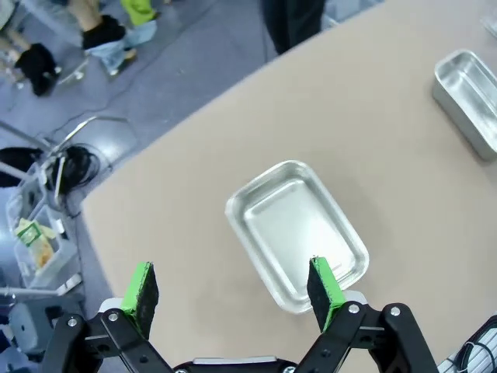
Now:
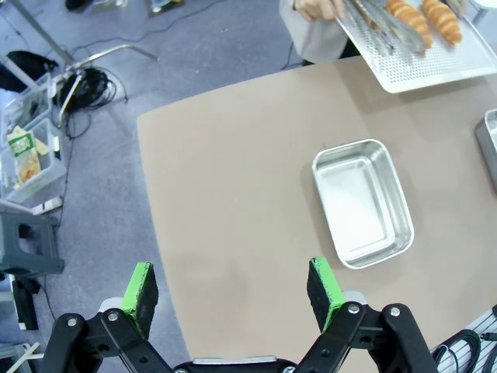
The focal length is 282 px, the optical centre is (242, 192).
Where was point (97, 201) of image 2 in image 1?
hidden
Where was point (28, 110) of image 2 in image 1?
[27, 201]
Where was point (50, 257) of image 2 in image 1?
hidden
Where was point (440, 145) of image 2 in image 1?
[388, 130]
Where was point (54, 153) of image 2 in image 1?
[61, 235]
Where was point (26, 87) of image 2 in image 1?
[19, 180]
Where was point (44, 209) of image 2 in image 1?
[67, 288]
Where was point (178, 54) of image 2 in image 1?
[145, 108]
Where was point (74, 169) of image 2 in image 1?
[83, 244]
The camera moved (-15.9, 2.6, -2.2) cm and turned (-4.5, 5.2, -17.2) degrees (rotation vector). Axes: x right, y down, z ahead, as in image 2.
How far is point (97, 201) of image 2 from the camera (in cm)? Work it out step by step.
Match in image 1: hidden, so can't triangulate
Depth ≈ 147.3 cm
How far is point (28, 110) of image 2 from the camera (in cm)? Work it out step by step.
Match in image 1: (27, 201)
Lens distortion: too large to triangulate
Depth ≈ 148.7 cm
